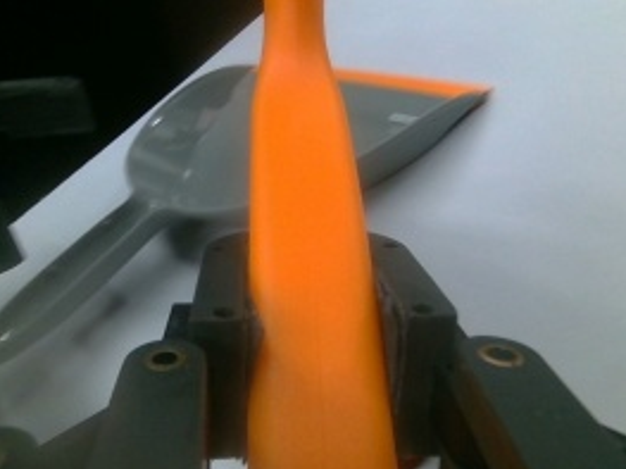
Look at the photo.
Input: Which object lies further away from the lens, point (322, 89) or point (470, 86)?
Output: Point (470, 86) sits farther back.
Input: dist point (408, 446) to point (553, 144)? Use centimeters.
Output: Close to 18.3 centimeters.
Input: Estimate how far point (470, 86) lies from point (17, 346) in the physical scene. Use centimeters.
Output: Estimated: 24.8 centimeters.
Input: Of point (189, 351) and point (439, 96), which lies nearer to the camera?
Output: Point (189, 351) is closer.
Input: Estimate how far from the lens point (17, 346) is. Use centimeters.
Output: Looks like 20.9 centimeters.
